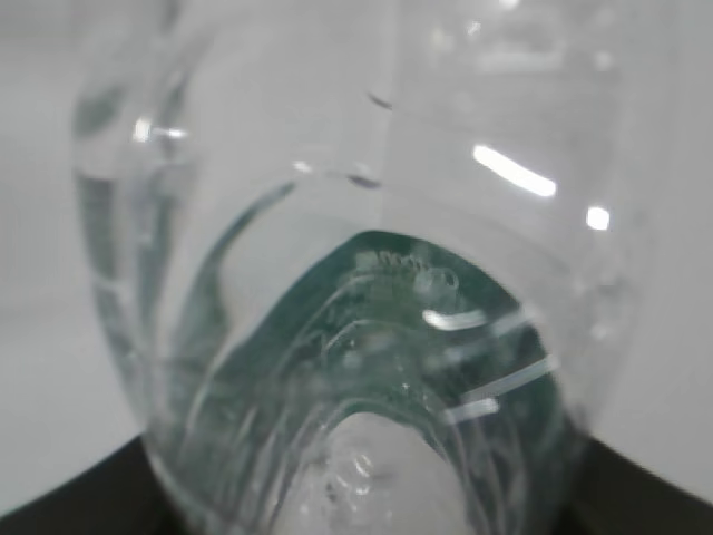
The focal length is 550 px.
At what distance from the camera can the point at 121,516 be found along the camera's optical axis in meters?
0.062

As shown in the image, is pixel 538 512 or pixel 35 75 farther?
pixel 35 75

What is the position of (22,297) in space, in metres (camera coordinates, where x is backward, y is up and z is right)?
(-0.213, -0.019, -0.130)

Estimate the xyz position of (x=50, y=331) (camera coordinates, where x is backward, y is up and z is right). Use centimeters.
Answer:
(-23.1, -3.5, -12.9)

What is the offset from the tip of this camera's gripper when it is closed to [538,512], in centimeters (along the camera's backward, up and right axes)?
(4.9, -0.9, 2.5)

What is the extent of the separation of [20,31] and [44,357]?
0.128 metres

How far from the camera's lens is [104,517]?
61mm

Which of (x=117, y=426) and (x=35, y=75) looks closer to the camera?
(x=35, y=75)

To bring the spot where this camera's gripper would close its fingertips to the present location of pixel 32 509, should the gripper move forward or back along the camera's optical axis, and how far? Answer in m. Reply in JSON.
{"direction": "back", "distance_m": 0.058}

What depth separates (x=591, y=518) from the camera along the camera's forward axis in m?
0.060

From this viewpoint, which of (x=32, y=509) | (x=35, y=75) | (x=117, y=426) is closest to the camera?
(x=32, y=509)

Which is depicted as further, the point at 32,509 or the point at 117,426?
the point at 117,426

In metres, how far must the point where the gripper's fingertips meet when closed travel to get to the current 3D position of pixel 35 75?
0.161

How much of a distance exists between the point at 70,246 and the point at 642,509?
228 millimetres

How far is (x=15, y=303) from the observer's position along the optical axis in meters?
0.210

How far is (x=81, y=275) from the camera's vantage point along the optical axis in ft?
0.786

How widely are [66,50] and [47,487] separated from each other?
0.190 meters

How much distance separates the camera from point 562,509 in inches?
2.53

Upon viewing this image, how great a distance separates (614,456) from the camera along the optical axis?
0.075 metres

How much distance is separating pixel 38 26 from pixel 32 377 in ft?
0.450

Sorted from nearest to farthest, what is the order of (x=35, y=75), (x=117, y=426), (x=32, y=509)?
(x=32, y=509) < (x=35, y=75) < (x=117, y=426)

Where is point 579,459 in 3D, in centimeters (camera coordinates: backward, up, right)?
(-7.7, -3.0, 3.1)

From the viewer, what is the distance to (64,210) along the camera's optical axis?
0.222 m

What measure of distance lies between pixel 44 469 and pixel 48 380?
0.043 metres

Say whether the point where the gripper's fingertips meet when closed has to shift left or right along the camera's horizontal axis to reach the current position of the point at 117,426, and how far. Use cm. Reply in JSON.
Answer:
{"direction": "left", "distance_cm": 12.5}

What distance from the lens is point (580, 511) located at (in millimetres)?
62
